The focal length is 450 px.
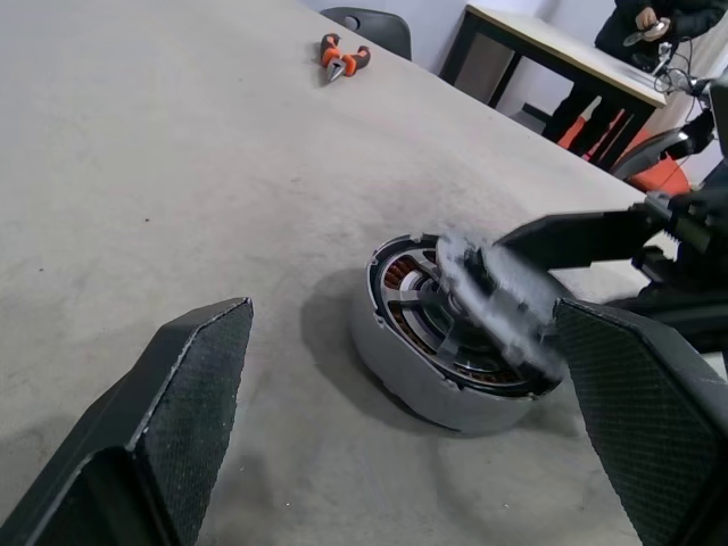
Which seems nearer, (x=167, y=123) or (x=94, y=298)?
(x=94, y=298)

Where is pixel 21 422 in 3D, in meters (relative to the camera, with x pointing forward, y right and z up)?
(0.117, -0.091, -0.039)

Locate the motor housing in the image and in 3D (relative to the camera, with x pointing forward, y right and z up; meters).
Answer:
(415,369), at (0.153, 0.018, -0.032)

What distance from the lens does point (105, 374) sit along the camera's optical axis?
135 millimetres

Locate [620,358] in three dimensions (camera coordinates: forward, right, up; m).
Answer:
(0.080, 0.046, -0.015)

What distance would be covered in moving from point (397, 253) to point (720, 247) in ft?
0.414

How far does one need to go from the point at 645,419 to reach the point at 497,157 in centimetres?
38.6

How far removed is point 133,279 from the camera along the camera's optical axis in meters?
0.165

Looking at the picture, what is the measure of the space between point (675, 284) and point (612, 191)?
340 mm

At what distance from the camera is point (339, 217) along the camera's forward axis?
0.811 feet

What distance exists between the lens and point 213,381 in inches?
3.21

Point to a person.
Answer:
(666,17)

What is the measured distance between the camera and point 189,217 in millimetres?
203

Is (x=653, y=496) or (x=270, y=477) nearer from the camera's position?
(x=653, y=496)

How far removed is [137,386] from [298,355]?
0.103 m

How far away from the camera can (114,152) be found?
0.218 metres

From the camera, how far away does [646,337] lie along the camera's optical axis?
0.244 ft

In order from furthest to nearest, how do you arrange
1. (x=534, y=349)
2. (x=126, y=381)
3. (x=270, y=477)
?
(x=534, y=349), (x=270, y=477), (x=126, y=381)

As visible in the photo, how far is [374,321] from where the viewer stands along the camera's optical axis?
16.0 cm
